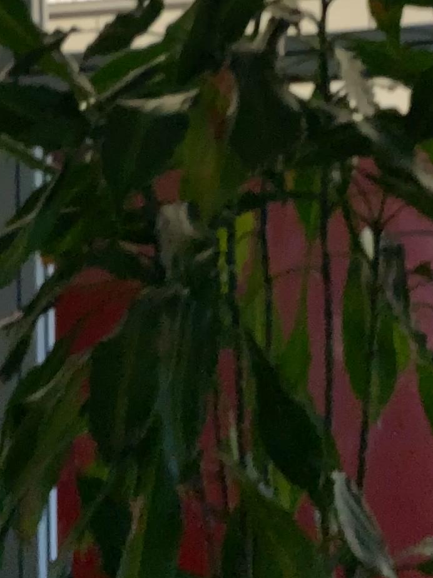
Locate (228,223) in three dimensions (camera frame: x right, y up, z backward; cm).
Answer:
(1, 7, -101)

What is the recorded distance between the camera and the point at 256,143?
885 mm

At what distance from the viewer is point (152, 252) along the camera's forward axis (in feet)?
3.32

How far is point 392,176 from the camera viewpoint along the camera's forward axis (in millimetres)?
956

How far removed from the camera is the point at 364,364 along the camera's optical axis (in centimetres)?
139

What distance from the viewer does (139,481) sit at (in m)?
0.80

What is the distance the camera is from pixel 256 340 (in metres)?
1.12

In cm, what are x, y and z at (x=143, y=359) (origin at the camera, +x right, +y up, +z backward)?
(-6, -6, -86)

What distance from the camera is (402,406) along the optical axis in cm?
218

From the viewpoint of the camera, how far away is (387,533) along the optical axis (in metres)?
2.12

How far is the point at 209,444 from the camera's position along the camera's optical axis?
107cm

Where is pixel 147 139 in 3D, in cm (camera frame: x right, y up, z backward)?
(-5, 12, -78)
